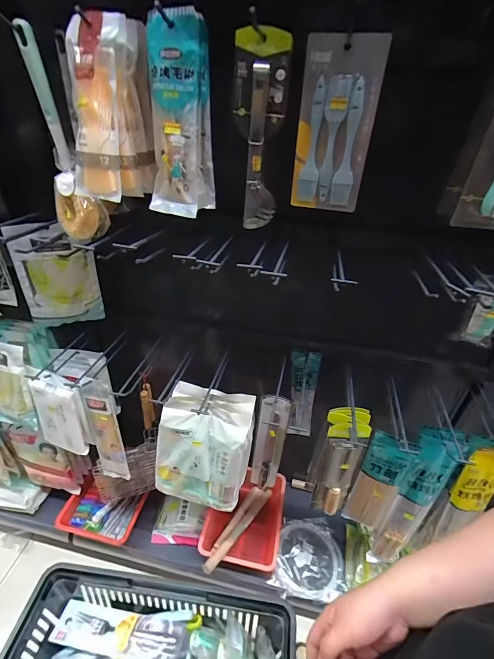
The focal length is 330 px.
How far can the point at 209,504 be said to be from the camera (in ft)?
3.012

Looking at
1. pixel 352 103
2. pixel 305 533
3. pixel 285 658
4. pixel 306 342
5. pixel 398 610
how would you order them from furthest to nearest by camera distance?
pixel 305 533
pixel 306 342
pixel 285 658
pixel 352 103
pixel 398 610

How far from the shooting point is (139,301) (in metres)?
1.102

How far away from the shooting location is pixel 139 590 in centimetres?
63.2

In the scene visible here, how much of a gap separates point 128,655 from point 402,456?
25.64 inches

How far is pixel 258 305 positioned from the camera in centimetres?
112.5

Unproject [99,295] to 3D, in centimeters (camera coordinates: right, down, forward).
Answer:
(-40.1, -9.1, 90.4)

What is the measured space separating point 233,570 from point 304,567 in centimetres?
25.2

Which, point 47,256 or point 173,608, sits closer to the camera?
point 173,608

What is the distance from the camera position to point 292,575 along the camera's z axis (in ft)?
3.720

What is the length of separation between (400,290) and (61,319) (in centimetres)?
93.1

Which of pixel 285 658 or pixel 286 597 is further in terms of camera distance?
pixel 286 597

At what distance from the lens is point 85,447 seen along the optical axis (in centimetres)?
94.8

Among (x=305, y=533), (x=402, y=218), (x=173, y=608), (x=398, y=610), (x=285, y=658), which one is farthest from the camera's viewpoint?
(x=305, y=533)

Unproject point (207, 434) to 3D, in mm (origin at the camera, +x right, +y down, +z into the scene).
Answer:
(-97, 261, 827)

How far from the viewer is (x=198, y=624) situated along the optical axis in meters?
0.628

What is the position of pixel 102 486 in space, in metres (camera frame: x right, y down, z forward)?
(-0.479, 0.523, 1.108)

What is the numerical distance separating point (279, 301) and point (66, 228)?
2.164ft

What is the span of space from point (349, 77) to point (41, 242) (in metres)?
0.712

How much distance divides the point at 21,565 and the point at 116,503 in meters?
0.459

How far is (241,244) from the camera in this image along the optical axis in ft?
2.938

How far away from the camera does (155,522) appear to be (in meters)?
1.241
